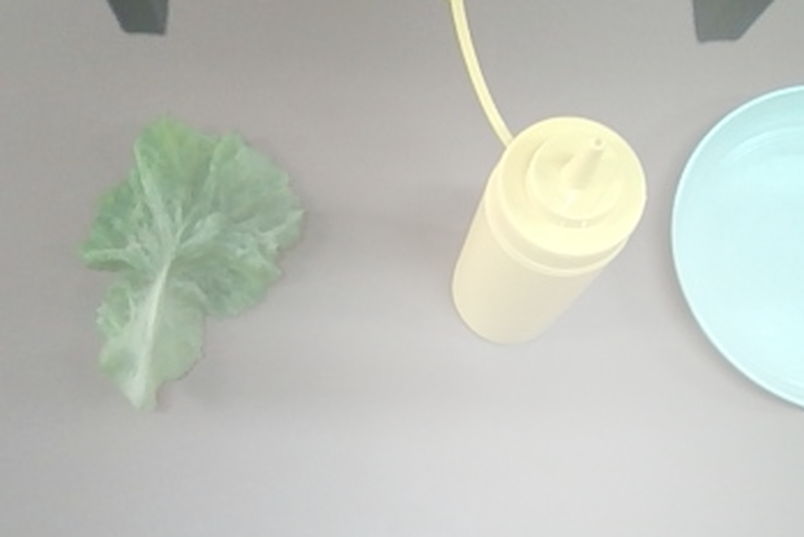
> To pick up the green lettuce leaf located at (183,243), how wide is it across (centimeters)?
11
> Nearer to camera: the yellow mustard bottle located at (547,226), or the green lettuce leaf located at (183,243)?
yellow mustard bottle
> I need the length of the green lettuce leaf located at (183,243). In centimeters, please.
16
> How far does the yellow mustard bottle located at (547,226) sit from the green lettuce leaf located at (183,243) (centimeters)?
23
